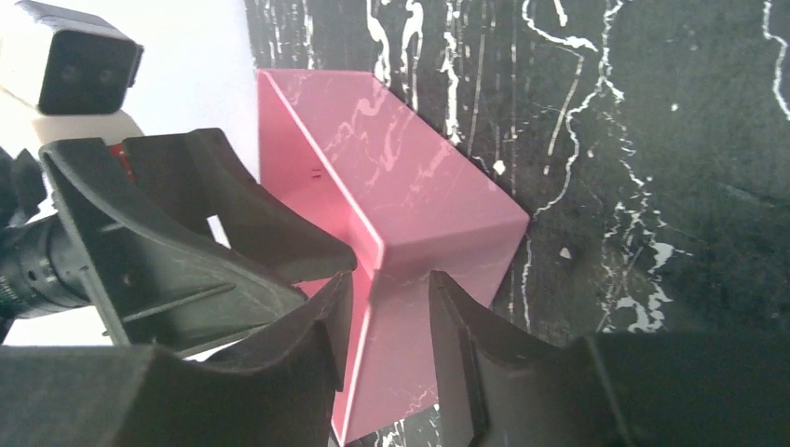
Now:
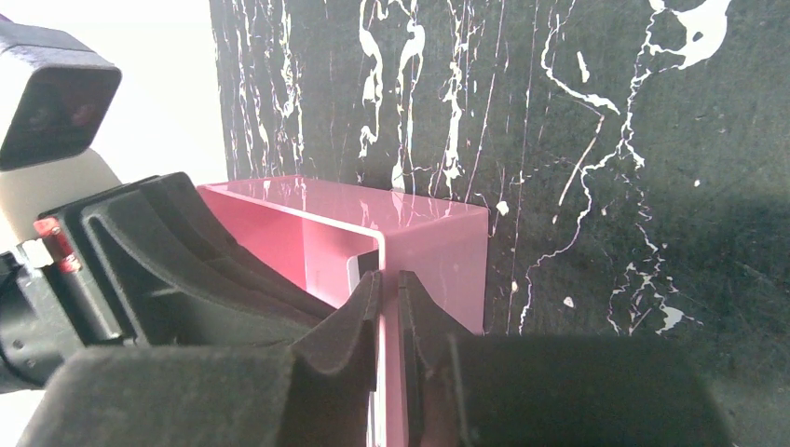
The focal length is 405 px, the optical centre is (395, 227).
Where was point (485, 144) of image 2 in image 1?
[480, 107]
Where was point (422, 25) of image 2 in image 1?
[419, 2]
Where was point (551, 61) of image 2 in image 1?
[532, 12]
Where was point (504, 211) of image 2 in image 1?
[501, 171]
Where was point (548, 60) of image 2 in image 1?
[529, 11]
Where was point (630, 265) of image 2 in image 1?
[618, 205]
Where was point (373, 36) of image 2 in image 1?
[379, 21]
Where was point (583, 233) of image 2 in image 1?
[573, 179]
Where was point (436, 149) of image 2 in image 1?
[438, 120]
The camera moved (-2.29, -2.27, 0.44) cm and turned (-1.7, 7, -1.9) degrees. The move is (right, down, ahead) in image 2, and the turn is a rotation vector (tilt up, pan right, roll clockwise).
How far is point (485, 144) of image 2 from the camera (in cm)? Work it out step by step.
In image 1: (480, 107)
Lens distortion: small
Without the rotation = (480, 107) rotated by (1.7, -7, 1.9) degrees = (434, 98)
Disparity in x = 434 - 485 = -51 px
Pixels from centre = 434 - 395 = 39 px
Depth = (focal length × move right - pixels from centre × move ahead) / disparity = (405 × (-2.29) - 39 × 0.44) / (-51) = (-927.45 - 17.16) / (-51) = -944.61 / (-51) = 18.5 cm
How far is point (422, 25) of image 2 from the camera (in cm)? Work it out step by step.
In image 1: (419, 2)
Lens distortion: small
Without the rotation = (419, 2) rotated by (1.7, -7, 1.9) degrees = (377, -14)
Disparity in x = 377 - 422 = -45 px
Pixels from centre = 377 - 395 = -18 px
Depth = (focal length × move right - pixels from centre × move ahead) / disparity = (405 × (-2.29) - (-18) × 0.44) / (-45) = (-927.45 - (-7.92)) / (-45) = -919.53 / (-45) = 20.4 cm
